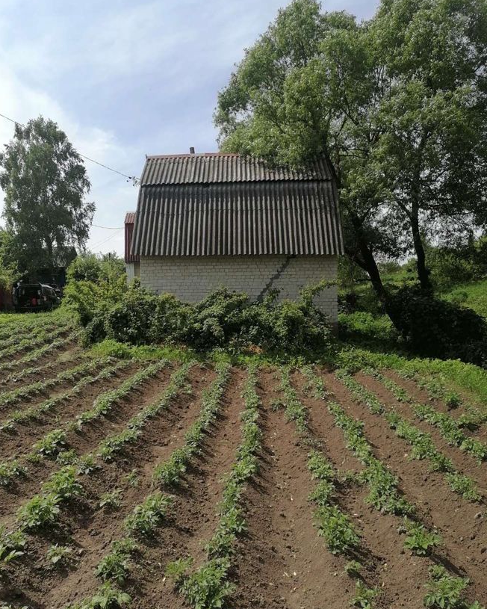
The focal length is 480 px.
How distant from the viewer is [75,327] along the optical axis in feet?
53.6

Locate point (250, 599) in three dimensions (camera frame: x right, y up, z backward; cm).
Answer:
(6, -234, -381)

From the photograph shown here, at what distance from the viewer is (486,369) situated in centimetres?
1259

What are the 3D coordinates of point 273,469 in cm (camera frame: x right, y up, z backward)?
(38, -214, -621)

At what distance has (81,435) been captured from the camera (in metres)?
6.83

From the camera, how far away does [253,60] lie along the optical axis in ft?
66.2

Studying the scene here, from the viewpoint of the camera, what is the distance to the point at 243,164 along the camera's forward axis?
16.9m

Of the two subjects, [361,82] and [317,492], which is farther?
[361,82]

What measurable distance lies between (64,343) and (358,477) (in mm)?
10167

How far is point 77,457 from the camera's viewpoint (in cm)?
611

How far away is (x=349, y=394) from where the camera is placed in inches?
364

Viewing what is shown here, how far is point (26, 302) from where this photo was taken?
1017 inches

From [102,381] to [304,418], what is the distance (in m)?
4.35

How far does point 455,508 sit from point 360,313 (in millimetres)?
16039

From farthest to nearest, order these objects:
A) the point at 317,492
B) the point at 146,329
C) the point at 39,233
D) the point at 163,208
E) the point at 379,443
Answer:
the point at 39,233, the point at 163,208, the point at 146,329, the point at 379,443, the point at 317,492

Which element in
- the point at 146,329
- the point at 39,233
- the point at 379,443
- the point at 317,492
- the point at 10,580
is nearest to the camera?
the point at 10,580

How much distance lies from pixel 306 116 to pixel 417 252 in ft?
21.7

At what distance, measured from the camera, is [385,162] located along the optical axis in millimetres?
14112

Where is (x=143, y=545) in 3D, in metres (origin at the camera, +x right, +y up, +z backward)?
(-0.91, -2.19, -4.35)

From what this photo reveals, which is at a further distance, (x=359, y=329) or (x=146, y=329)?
(x=359, y=329)

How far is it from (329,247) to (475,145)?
5.28 m

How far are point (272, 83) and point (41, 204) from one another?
20726 millimetres
